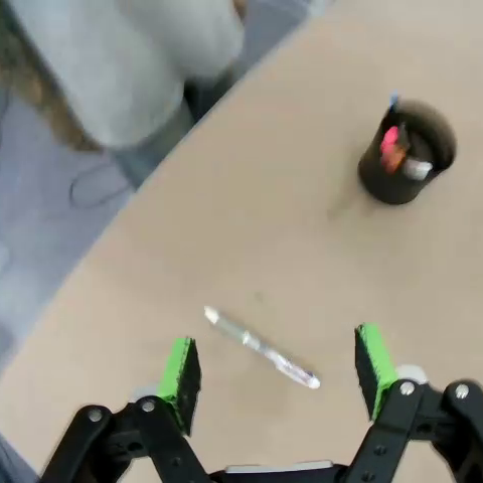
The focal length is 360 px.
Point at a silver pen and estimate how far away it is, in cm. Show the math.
Pixel: (262, 348)
Opposite edges: (204, 311), (318, 387)
Size in the image = √((318 − 204)² + (387 − 311)²) = 137 px
Physical size ≈ 14.4 cm
Depth = focal length × physical size / size in the image = 360 × 14.4 / 137 = 37.8 cm
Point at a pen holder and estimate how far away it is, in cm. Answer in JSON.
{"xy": [408, 151], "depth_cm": 31.5}
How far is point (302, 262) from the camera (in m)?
0.393
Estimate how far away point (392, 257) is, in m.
0.393
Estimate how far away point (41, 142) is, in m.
1.419
